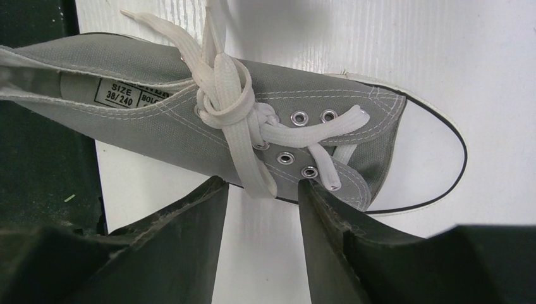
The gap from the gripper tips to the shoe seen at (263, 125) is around 3.8 centimeters.
